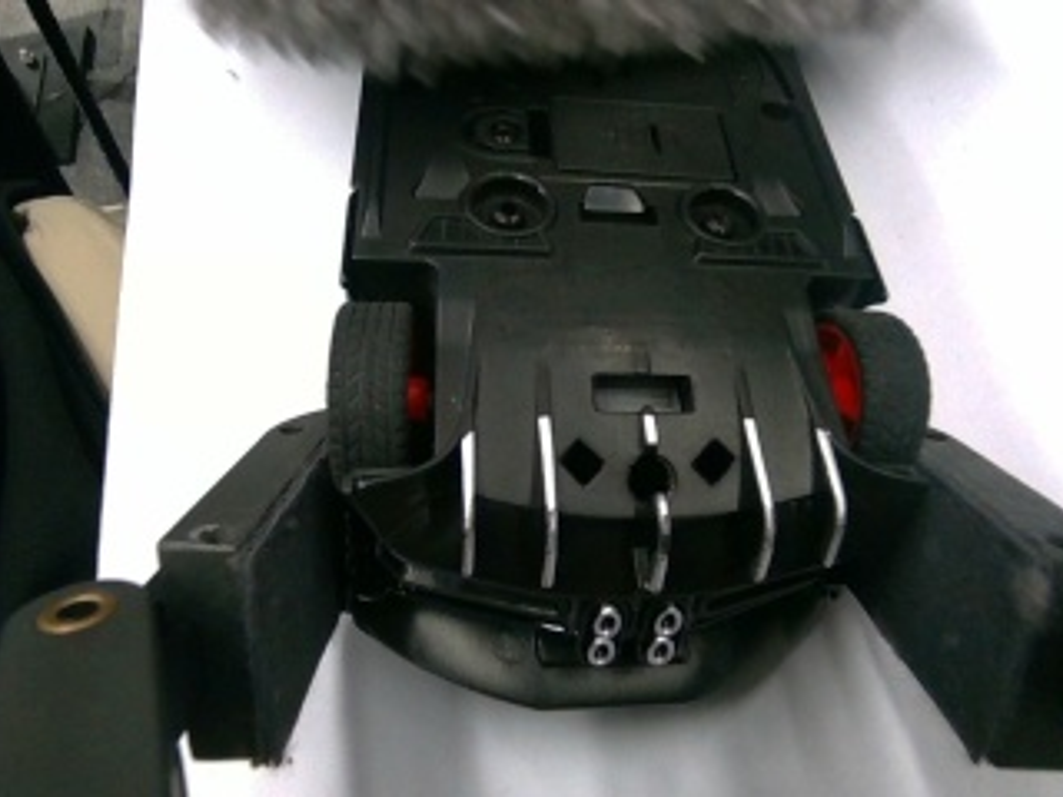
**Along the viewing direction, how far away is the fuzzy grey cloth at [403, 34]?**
9.7 cm

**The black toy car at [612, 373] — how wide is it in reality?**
6.8 cm

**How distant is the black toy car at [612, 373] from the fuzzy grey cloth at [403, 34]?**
5.7 cm

